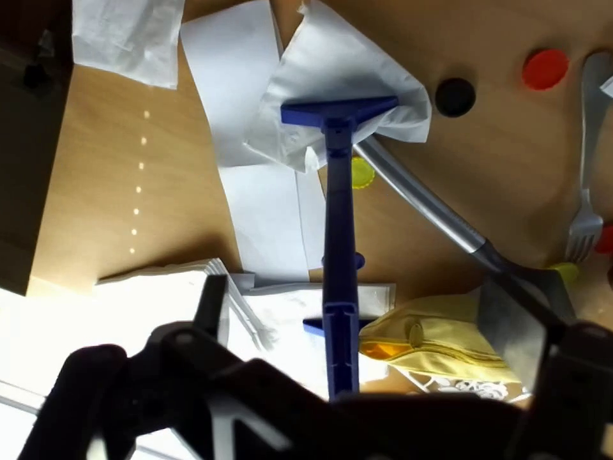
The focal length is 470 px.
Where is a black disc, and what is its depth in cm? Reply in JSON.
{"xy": [454, 98], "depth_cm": 38.8}
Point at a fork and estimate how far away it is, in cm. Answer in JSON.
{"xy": [599, 66], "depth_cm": 36.2}
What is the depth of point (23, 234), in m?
0.746
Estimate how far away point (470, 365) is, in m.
0.470
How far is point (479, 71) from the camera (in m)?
0.378
